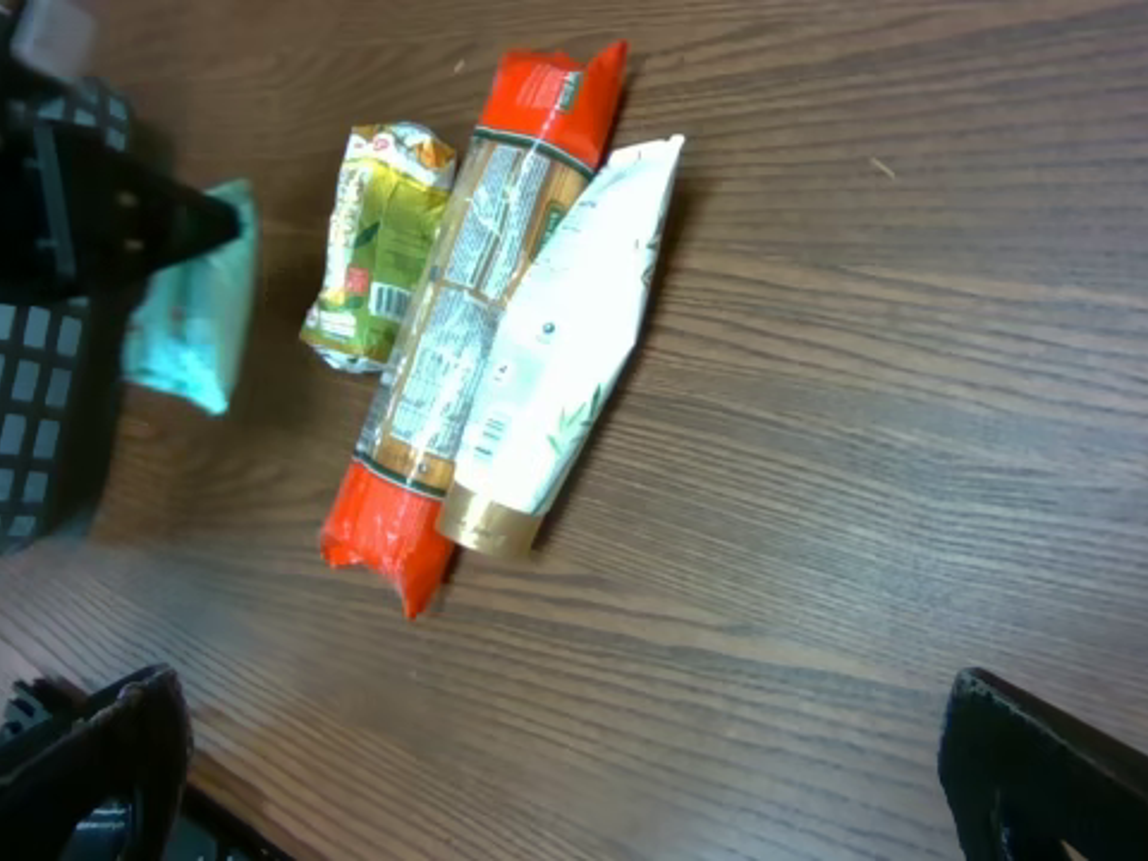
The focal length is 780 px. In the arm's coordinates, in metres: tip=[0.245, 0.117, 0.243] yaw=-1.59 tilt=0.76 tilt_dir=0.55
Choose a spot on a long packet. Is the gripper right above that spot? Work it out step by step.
Long packet: pixel (551, 108)
Where the gripper would land: (846, 616)
Offset right in the picture ≈ -0.119 m
Offset up in the picture ≈ 0.244 m
Picture right, in the arm's axes = (cos(yaw), sin(yaw)) = (cos(-1.59), sin(-1.59)) = (-0.019, -1.000)
Picture up, in the arm's axes = (-sin(yaw), cos(yaw)) = (1.000, -0.019)
Move = offset right * picture right + offset up * picture up = -0.119 * (-0.019, -1.000) + 0.244 * (1.000, -0.019) = (0.246, 0.114) m
Goal = tip + move = (0.245, 0.117) + (0.246, 0.114) = (0.491, 0.231) m
Distance to move = sqrt(0.246^2 + 0.114^2) = 0.271 m
Lined up (within 0.02 m)? 0.271 >= 0.02, so no
